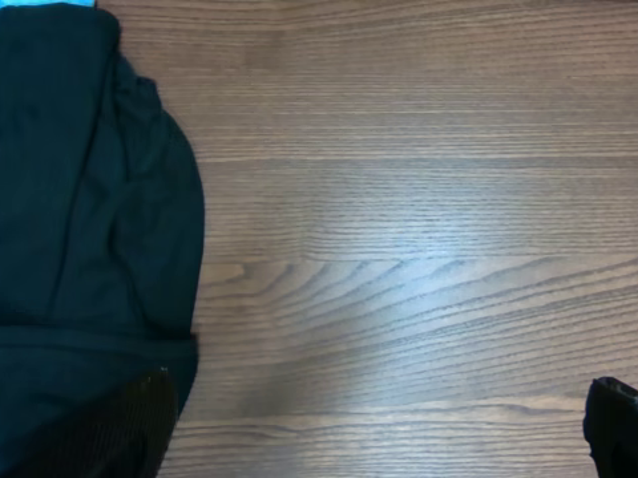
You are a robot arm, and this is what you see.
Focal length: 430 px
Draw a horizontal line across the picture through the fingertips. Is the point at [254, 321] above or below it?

The point at [254, 321] appears above the fingertips in the picture.

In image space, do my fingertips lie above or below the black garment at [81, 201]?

In the photo, the fingertips are below the black garment at [81, 201].

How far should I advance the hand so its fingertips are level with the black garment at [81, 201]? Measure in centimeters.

About 22.6 centimeters, forward only.

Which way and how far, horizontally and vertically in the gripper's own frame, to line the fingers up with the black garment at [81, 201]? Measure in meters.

Go 0.223 meters left and 0.041 meters down.

